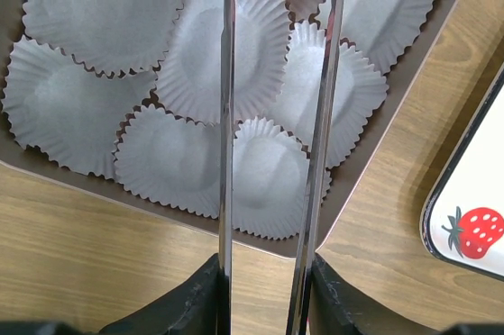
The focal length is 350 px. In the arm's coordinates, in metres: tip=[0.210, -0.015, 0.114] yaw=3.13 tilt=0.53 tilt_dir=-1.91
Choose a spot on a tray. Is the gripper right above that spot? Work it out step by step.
Tray: pixel (5, 29)
Where the gripper would land: (239, 190)
Gap right in the image ~ -0.109 m
Gap up in the image ~ 0.094 m
Image right, in the arm's axes = (cos(yaw), sin(yaw)) = (cos(3.13), sin(3.13)) = (-1.000, 0.012)
Image up, in the arm's axes = (-sin(yaw), cos(yaw)) = (-0.012, -1.000)
Move = gap right * image right + gap up * image up = -0.109 * (-1.000, 0.012) + 0.094 * (-0.012, -1.000) = (0.108, -0.095) m
Target = tip + move = (0.210, -0.015) + (0.108, -0.095) = (0.318, -0.110) m
Length of the move = sqrt(0.108**2 + (-0.095)**2) = 0.144 m
Lined up (within 0.02 m)? 0.144 >= 0.02, so no
